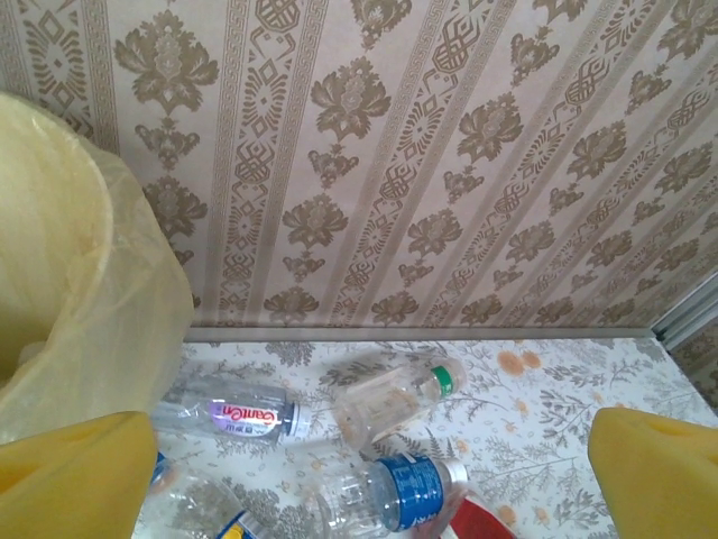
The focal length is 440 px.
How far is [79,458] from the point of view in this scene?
71mm

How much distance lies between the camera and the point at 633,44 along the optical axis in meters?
0.381

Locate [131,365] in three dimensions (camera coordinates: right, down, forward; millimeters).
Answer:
(-87, 36, 163)

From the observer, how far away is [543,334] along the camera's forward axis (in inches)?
27.46

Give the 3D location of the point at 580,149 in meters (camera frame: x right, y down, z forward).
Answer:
(0.230, -0.127, 0.459)

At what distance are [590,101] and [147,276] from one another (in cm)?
42.3

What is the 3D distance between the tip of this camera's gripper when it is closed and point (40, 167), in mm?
256

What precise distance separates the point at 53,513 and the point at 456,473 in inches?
16.60

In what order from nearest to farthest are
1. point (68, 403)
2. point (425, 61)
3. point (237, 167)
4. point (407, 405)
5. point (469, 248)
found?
1. point (68, 403)
2. point (425, 61)
3. point (237, 167)
4. point (407, 405)
5. point (469, 248)

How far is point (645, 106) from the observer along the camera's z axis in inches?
17.11

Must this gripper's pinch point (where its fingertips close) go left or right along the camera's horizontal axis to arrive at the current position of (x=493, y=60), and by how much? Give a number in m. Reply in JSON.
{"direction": "right", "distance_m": 0.108}

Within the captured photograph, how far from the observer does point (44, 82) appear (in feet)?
1.007

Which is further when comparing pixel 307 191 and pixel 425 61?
pixel 307 191

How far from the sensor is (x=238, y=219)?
1.418 feet

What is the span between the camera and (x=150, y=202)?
39.7 centimetres

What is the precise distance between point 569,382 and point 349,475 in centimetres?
36.5

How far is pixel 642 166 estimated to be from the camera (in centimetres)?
49.8

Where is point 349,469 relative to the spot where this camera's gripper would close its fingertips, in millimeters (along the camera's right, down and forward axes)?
(-16, 170, 353)

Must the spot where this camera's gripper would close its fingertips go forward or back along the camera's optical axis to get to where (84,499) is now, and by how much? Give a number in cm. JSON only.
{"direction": "back", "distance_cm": 2.1}

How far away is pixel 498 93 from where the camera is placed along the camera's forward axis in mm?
390

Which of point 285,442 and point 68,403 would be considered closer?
point 68,403

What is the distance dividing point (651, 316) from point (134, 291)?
876 mm

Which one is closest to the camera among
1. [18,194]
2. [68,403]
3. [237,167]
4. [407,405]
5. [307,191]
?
[68,403]

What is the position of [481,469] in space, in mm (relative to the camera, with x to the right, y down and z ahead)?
(135, 226, 491)

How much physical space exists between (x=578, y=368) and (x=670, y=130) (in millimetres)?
353

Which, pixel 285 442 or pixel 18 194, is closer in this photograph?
pixel 18 194

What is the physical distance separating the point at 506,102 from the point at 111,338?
37.4cm
